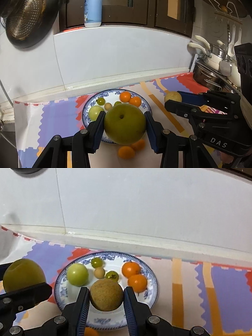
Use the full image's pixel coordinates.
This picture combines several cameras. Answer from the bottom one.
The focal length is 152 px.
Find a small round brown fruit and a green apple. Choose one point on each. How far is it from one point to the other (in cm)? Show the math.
Small round brown fruit: pixel (106, 295), depth: about 10.9 cm
Green apple: pixel (77, 274), depth: about 30.7 cm
Offset in the image plane: about 6.2 cm
Depth offset = 30.7 - 10.9 = 19.8 cm
Total distance = sqrt(offset in the image plane^2 + depth offset^2) = sqrt(6.2^2 + 19.8^2) = 20.7 cm
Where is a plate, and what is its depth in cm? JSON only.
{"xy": [149, 292], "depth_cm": 28.8}
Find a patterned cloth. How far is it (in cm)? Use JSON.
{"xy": [227, 290], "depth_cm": 27.0}
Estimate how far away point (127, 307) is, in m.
0.10
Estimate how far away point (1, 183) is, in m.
0.41
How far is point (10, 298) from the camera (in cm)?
9.4
